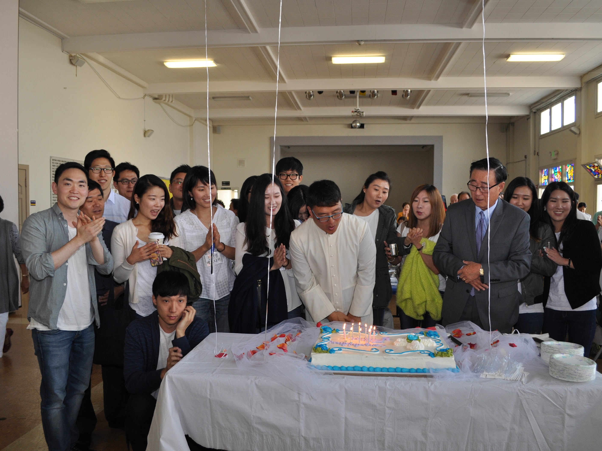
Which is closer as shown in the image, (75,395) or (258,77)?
(75,395)

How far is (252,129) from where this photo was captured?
1324 cm

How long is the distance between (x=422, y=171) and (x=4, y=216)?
12672 mm

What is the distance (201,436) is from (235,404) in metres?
0.20

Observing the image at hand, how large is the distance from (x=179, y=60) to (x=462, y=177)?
8549 mm

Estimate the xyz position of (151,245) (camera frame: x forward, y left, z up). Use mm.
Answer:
(2347, 821, -111)

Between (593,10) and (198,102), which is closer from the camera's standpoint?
(593,10)

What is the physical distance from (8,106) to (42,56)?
3.26 metres

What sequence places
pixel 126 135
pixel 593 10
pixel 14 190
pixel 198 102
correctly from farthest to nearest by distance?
pixel 198 102 > pixel 126 135 > pixel 593 10 > pixel 14 190

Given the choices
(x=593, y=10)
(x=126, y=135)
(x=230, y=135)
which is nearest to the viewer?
(x=593, y=10)

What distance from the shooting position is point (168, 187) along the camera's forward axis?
33.4 feet

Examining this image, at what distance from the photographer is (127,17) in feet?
19.6

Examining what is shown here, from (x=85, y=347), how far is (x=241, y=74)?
732cm

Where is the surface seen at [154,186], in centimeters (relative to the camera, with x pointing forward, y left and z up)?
(256, 88, 23)

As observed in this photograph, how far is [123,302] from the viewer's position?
266cm

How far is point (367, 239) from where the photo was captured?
2.48 m

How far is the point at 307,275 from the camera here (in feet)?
8.19

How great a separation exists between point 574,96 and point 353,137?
5664mm

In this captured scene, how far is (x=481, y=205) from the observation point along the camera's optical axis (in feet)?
7.60

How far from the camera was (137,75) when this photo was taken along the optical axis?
8.63 m

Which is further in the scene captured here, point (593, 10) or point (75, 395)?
point (593, 10)

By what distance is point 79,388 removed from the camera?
221 cm

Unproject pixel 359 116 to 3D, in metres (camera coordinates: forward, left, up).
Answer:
(10.74, -1.48, 2.77)
